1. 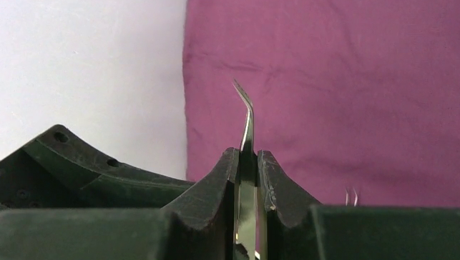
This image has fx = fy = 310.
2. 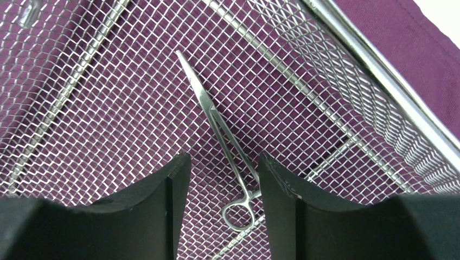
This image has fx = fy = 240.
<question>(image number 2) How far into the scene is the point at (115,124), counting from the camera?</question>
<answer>15.4 cm</answer>
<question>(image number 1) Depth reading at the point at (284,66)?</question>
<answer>43.2 cm</answer>
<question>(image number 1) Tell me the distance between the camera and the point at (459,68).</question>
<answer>25.0 cm</answer>
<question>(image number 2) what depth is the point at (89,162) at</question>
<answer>16.3 cm</answer>
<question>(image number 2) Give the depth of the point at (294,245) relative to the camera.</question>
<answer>6.9 cm</answer>
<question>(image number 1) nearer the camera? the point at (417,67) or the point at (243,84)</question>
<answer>The point at (417,67)</answer>
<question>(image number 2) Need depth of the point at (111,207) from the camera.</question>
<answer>6.4 cm</answer>
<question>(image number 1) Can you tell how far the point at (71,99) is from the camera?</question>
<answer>59.2 cm</answer>
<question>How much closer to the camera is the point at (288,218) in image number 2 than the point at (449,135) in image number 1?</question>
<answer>18.8 cm</answer>
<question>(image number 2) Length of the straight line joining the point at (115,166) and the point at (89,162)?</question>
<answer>1.8 cm</answer>
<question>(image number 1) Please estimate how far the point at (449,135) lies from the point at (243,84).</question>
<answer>31.8 cm</answer>
